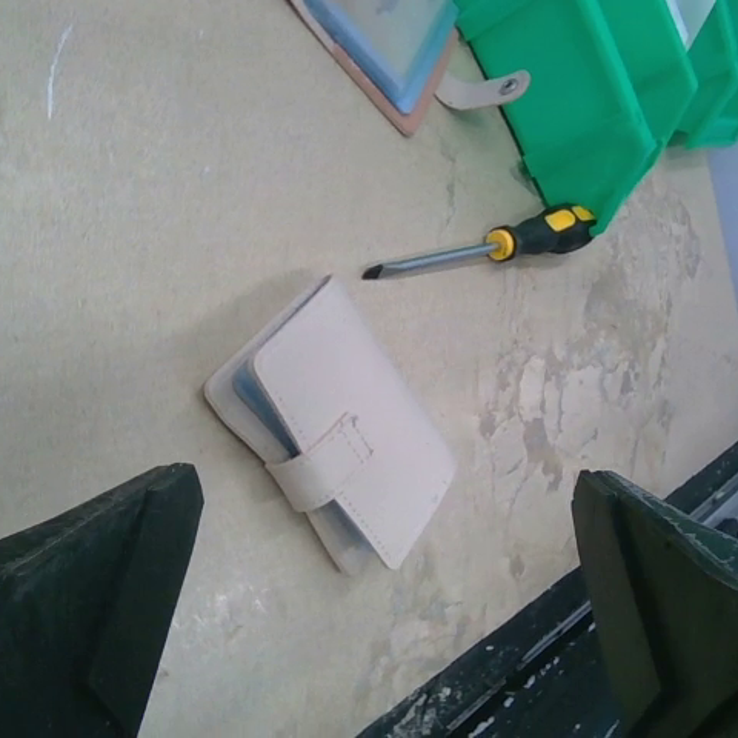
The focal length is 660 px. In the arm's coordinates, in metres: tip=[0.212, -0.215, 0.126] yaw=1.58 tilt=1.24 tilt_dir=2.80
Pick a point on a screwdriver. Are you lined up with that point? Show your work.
Screwdriver: at (555, 231)
Going straight down, the gripper lands at: (155, 503)
Error right in the image ≈ 0.214 m
Error up in the image ≈ 0.168 m
Image right, in the arm's axes = (cos(yaw), sin(yaw)) = (cos(1.58), sin(1.58)) = (-0.009, 1.000)
Image up, in the arm's axes = (-sin(yaw), cos(yaw)) = (-1.000, -0.009)
Move = error right · image right + error up · image up = 0.214 · (-0.009, 1.000) + 0.168 · (-1.000, -0.009) = (-0.170, 0.212) m
Goal = tip + move = (0.212, -0.215) + (-0.170, 0.212) = (0.042, -0.003) m
Length of the move = √((-0.170)² + 0.212²) = 0.272 m
Lined up (within 0.02 m)? 0.272 ≥ 0.02, so no
